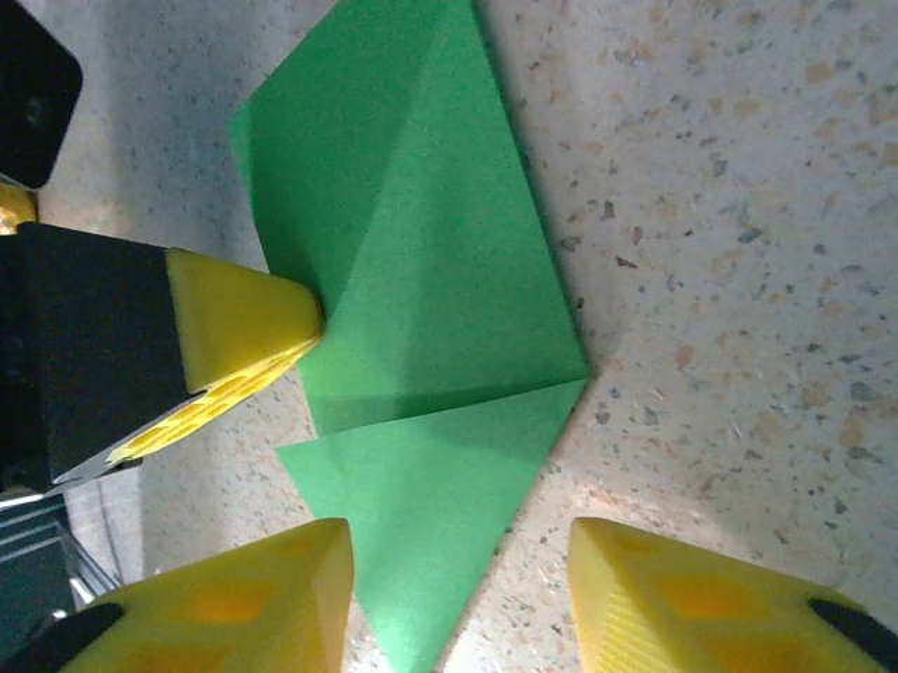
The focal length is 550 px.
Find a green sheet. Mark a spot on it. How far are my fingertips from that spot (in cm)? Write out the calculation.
Where the fingertips would meet: pixel (459, 545), depth ~ 9.3 cm
Green sheet: pixel (446, 372), depth ~ 13.0 cm
Forward = object depth - fingertip depth = 13.0 - 9.3 = 3.7 cm
Right of the fingertips ~ -0.2 cm
Down from the fingertips ~ -2.7 cm
Total distance = sqrt(forward**2 + right**2 + down**2) = sqrt(3.7**2 + (-0.2)**2 + (-2.7)**2) = 4.6 cm
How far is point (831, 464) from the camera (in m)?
0.083
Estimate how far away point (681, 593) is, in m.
0.070
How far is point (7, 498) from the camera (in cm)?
12.5
